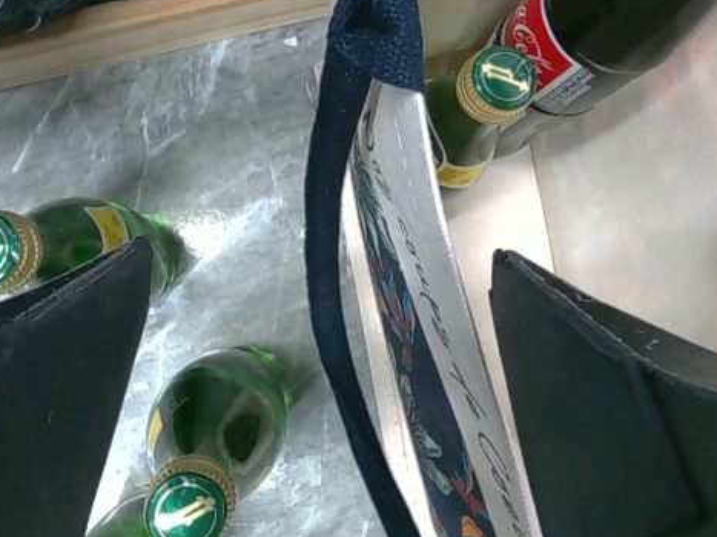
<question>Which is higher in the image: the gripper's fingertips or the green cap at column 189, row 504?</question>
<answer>the gripper's fingertips</answer>
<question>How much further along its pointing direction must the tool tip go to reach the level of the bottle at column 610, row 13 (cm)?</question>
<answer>11.1</answer>
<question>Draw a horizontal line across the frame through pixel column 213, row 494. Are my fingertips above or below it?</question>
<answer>above</answer>
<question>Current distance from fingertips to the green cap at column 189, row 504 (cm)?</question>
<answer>9.9</answer>
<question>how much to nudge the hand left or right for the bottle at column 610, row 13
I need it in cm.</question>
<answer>right 10.3</answer>
